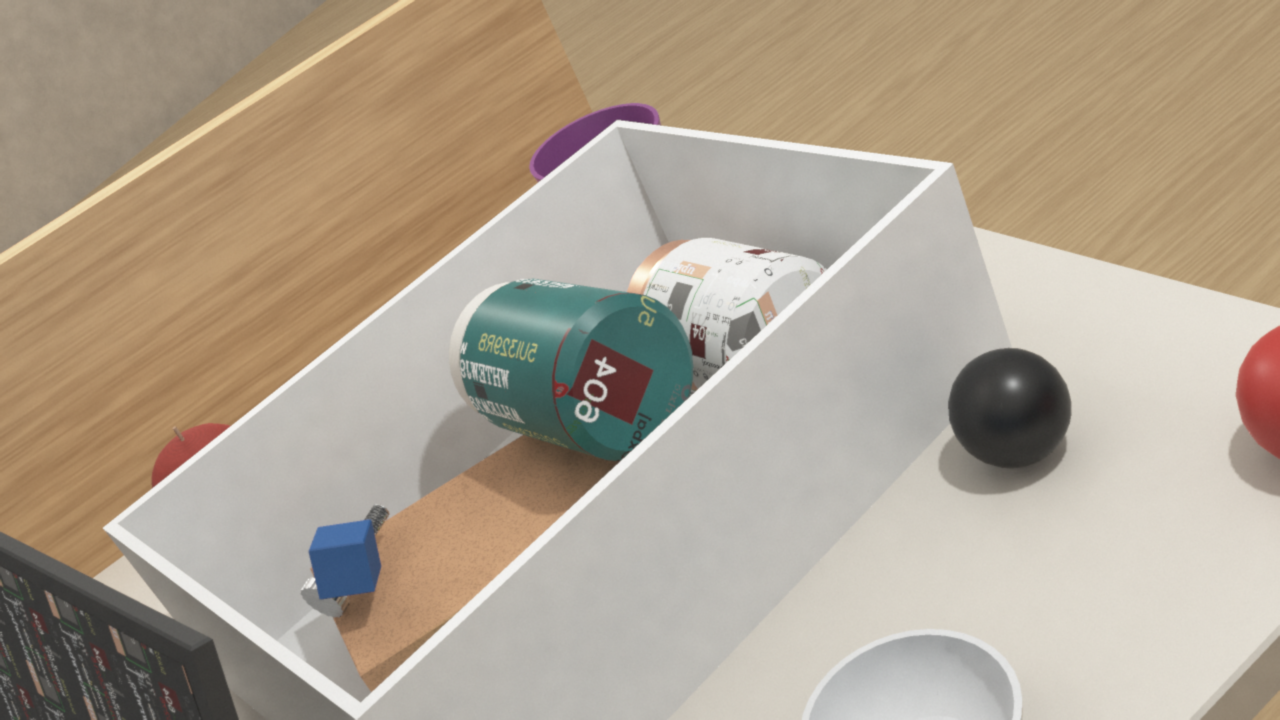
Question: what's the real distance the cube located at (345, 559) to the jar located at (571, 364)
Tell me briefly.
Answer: It's about 5.6 inches.

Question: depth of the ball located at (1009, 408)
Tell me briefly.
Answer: It's 27.4 inches away.

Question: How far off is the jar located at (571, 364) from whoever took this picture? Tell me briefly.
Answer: It's roughly 28.2 inches from the lens.

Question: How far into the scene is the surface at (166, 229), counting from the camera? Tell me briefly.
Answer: Roughly 43.0 inches.

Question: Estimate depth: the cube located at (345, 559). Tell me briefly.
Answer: It's 28.6 inches away.

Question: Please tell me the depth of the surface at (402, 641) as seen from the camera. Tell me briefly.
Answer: I'd estimate 28.7 inches.

